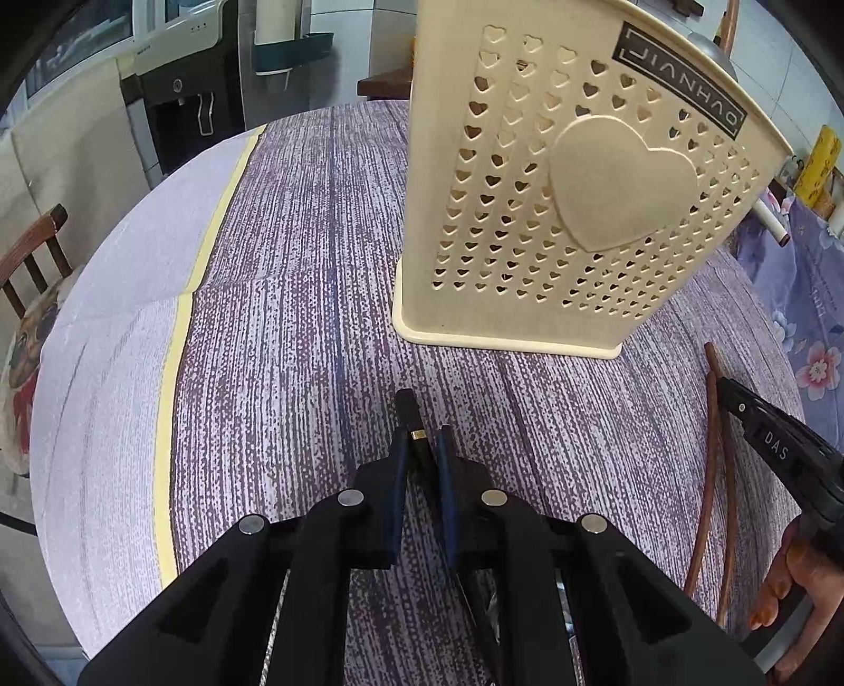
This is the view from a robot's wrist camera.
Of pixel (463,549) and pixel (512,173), pixel (463,549) is lower.
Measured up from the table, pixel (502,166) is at 9 cm.
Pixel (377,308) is 0 cm above the table.
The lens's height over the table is 13 cm.
